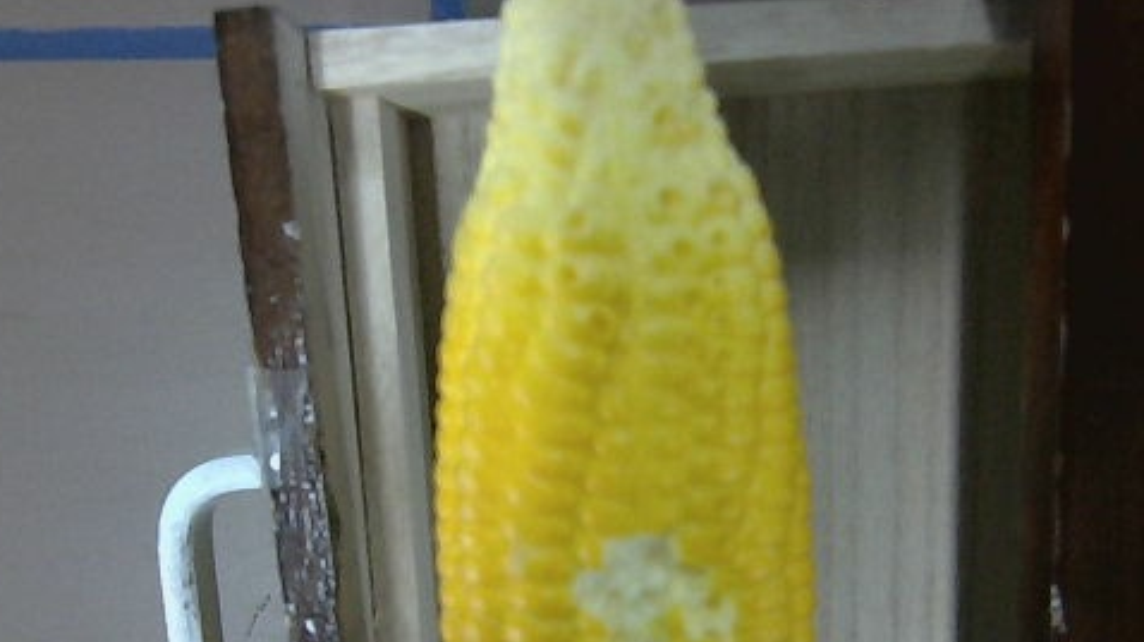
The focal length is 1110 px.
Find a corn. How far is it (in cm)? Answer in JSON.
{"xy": [625, 571], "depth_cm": 11.7}
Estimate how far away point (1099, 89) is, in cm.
15.7
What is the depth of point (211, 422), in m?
0.379
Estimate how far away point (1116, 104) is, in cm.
15.7
